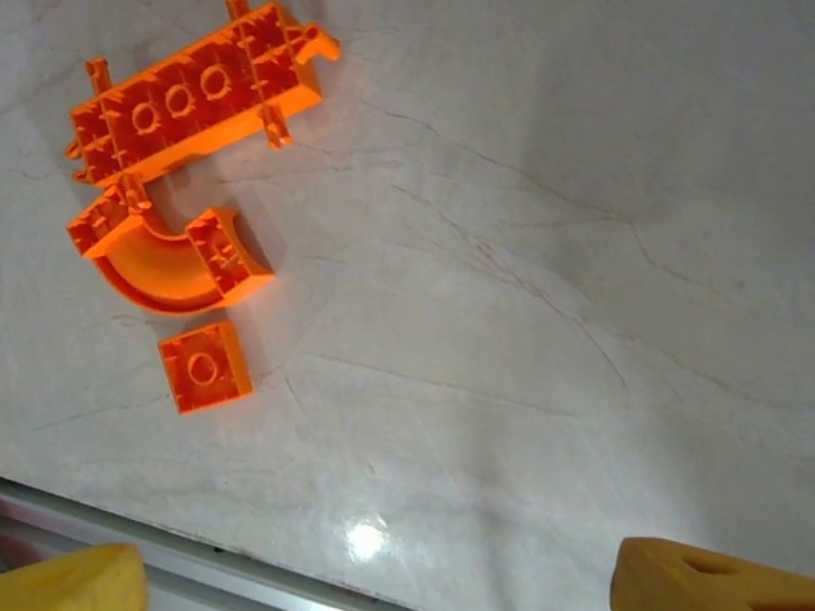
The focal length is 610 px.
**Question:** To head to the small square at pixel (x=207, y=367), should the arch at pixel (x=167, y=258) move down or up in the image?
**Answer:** down

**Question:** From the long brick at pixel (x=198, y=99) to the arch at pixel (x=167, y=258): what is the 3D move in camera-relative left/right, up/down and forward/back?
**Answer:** left 19 millimetres / down 55 millimetres / forward 24 millimetres

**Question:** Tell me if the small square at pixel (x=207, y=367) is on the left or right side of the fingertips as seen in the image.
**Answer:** left

